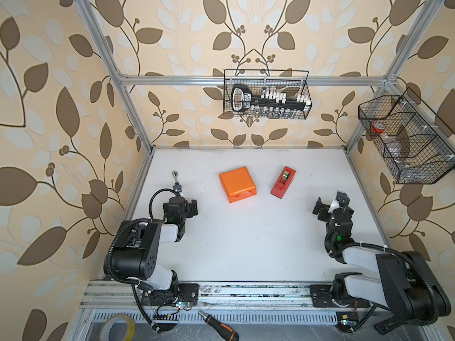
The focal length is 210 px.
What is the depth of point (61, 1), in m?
0.653
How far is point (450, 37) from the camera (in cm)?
68.1
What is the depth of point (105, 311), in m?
0.727
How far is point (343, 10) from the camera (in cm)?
74.5
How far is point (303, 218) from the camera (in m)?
0.964
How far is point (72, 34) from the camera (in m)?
0.707
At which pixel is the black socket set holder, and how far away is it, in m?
(242, 98), 0.852 m
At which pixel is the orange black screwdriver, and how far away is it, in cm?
(223, 330), 67.1 cm
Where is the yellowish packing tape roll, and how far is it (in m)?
(103, 335), 0.652 m
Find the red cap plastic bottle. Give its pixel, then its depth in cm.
(395, 146), 80.3 cm
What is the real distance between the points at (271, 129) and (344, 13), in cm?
56.5
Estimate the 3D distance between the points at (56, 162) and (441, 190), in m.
1.246
